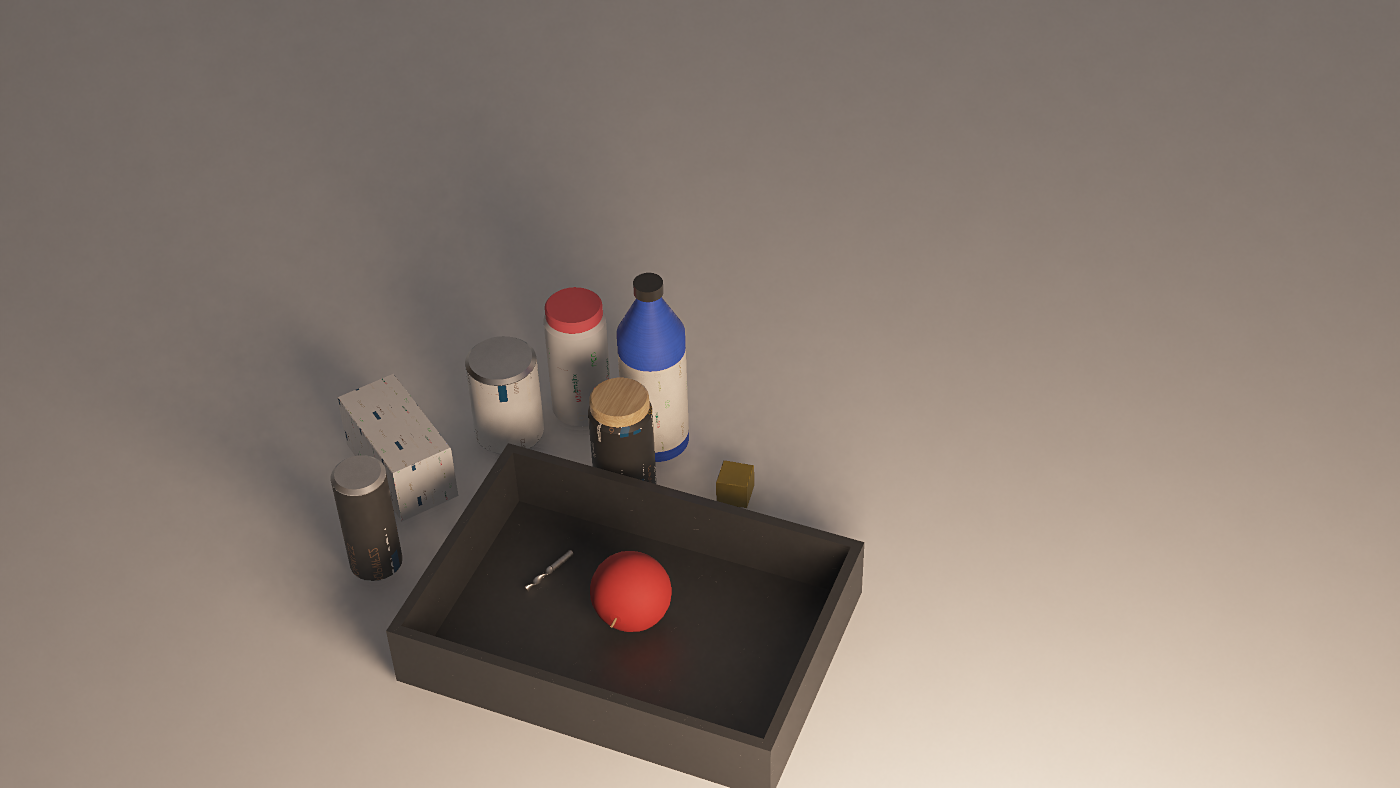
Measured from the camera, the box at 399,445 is 1.99 metres away.
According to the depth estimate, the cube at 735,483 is 1.99 metres from the camera.
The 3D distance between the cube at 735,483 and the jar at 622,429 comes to 0.14 metres.
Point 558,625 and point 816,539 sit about 0.27 metres from each other.
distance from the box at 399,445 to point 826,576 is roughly 0.45 metres
